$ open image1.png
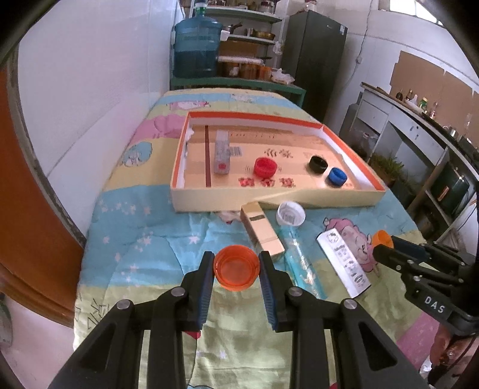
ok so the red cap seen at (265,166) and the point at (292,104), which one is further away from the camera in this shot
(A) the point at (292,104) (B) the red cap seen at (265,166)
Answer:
A
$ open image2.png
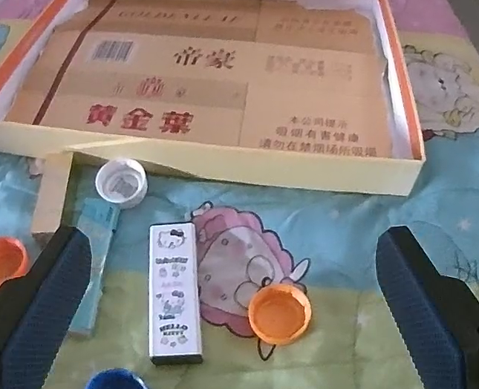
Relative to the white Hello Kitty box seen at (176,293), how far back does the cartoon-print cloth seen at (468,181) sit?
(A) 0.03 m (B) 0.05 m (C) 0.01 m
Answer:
B
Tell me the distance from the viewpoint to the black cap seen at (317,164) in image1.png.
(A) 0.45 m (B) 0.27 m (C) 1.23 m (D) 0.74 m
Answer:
B
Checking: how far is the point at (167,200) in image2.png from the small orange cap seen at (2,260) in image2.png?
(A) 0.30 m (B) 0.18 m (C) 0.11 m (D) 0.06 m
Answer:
C
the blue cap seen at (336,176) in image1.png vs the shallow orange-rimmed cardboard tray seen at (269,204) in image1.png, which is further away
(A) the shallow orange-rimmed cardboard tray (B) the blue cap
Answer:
B
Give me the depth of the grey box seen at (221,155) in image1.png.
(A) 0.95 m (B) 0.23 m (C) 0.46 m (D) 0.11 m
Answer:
B
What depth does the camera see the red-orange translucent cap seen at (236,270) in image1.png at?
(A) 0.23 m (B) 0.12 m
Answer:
B
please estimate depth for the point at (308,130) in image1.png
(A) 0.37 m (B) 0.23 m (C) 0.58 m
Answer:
A
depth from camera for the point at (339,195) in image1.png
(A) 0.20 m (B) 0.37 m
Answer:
A
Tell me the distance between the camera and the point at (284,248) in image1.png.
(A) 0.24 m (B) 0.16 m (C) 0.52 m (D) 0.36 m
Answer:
B
